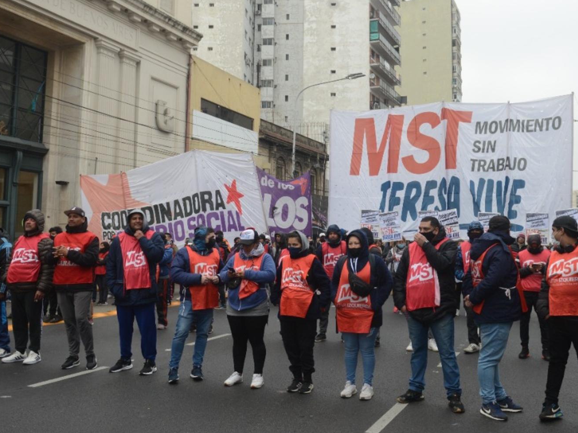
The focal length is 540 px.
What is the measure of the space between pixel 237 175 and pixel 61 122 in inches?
656

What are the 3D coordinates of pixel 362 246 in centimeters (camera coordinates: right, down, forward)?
(82, 33, 594)

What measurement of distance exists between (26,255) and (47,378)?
1.83m

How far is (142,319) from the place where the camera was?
700 centimetres

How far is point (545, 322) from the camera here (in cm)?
544

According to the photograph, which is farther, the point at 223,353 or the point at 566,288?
the point at 223,353

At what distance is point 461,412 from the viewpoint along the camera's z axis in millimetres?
5117

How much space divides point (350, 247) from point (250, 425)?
212cm

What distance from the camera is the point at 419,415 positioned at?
5.10 metres

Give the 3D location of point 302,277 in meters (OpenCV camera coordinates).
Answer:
(0.16, 0.69, 6.14)

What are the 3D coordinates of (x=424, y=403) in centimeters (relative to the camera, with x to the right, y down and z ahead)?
(141, 194, 548)

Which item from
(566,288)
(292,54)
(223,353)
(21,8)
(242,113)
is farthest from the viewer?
(292,54)

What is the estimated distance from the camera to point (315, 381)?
6546 millimetres

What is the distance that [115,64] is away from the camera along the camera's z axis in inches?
960

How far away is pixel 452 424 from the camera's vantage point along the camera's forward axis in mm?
4807

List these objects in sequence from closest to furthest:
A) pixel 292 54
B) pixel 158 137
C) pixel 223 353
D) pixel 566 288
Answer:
pixel 566 288
pixel 223 353
pixel 158 137
pixel 292 54

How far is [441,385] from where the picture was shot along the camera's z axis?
6234mm

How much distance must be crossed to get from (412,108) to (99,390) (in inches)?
266

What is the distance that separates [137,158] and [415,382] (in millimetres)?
21573

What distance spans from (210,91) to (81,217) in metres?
23.3

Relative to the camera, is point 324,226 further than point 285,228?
Yes

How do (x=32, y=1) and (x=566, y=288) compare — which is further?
(x=32, y=1)

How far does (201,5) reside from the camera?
2379 inches
